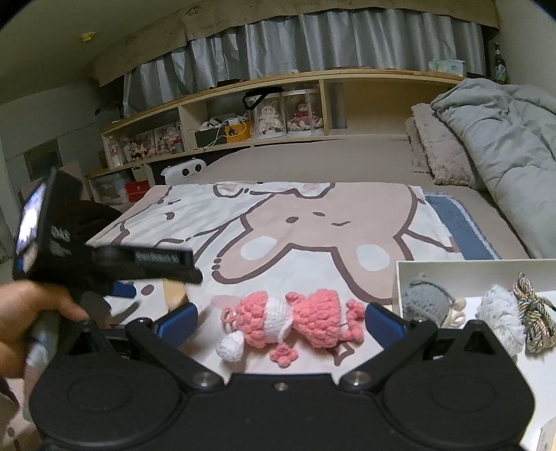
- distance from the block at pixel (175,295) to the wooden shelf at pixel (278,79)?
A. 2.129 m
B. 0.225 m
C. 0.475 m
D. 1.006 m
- D
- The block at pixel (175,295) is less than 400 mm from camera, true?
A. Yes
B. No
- A
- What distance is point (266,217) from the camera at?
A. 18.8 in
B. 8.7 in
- A
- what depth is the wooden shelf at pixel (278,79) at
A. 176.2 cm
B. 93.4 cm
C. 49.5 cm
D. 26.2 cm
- B
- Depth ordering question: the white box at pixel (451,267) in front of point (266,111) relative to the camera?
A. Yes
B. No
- A
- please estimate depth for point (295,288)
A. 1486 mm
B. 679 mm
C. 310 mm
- C
